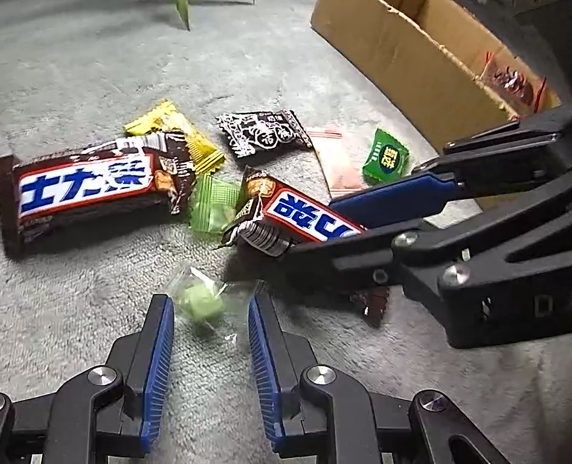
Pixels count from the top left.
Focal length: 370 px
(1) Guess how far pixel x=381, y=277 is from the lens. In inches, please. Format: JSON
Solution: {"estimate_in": 4.4}
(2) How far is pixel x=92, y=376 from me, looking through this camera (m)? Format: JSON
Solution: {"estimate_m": 0.073}
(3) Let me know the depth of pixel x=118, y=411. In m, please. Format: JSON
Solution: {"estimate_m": 0.070}
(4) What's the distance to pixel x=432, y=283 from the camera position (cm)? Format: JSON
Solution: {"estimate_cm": 8.6}
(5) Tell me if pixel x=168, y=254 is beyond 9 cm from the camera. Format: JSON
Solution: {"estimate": true}
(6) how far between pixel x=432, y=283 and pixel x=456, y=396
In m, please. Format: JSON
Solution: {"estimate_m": 0.102}
